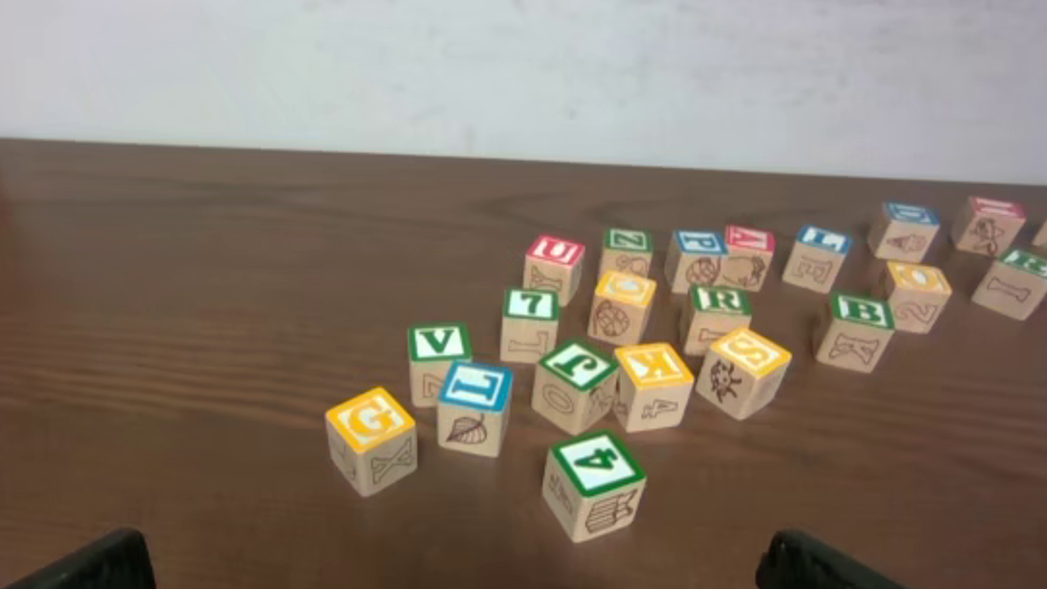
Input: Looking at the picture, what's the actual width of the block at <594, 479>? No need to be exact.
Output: 42 mm
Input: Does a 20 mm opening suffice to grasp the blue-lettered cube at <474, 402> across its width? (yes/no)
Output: no
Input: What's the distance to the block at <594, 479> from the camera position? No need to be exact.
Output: 249 mm
